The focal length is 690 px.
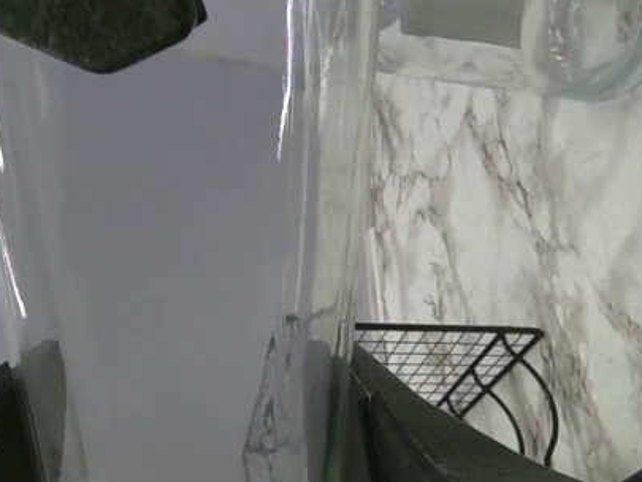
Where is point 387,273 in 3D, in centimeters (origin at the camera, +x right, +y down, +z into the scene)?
(6.1, 3.2, 66.8)

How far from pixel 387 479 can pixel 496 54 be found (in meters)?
0.335

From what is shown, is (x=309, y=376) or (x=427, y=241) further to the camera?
(x=427, y=241)

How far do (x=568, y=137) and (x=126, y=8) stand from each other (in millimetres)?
411

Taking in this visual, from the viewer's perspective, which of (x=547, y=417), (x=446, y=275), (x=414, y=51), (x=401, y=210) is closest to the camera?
(x=414, y=51)

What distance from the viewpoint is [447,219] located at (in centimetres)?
56.9

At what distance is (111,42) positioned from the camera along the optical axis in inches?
2.52

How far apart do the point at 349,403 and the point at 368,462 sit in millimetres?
16

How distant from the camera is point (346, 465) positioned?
0.381 ft

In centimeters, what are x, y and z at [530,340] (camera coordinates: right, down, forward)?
(13.0, 6.3, 45.2)

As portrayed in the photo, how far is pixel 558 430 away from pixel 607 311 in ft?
0.260

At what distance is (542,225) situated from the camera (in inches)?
17.74

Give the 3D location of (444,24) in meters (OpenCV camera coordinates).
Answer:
(0.059, -0.106, 0.354)

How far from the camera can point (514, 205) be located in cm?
48.2

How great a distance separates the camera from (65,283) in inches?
3.53

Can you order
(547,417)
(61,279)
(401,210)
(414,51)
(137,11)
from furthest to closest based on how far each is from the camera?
(401,210), (547,417), (414,51), (61,279), (137,11)

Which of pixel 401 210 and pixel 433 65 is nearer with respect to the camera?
pixel 433 65

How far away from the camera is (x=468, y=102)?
553 millimetres

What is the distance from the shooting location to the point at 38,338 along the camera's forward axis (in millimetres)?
95

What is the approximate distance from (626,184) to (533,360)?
123 millimetres

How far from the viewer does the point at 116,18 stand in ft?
0.205

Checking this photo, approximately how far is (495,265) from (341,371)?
1.295 feet

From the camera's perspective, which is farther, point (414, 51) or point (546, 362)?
point (546, 362)
